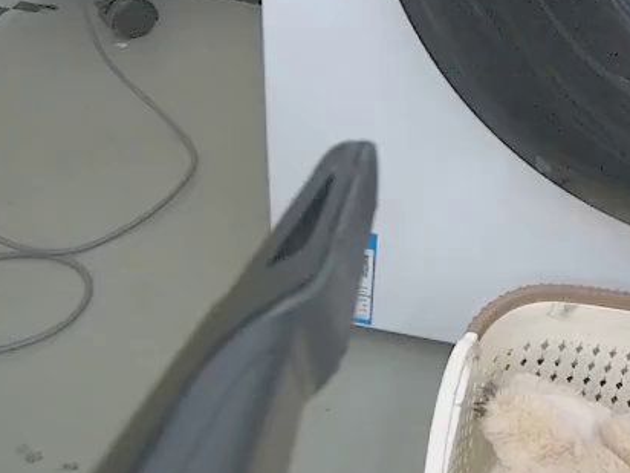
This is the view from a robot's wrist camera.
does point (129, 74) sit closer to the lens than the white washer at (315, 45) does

No

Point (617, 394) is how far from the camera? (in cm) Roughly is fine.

54 cm

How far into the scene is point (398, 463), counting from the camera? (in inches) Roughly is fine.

24 in

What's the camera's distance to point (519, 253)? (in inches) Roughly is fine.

21 in

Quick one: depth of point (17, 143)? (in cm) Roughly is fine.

90 cm

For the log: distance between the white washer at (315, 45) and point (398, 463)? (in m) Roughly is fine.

0.33 m

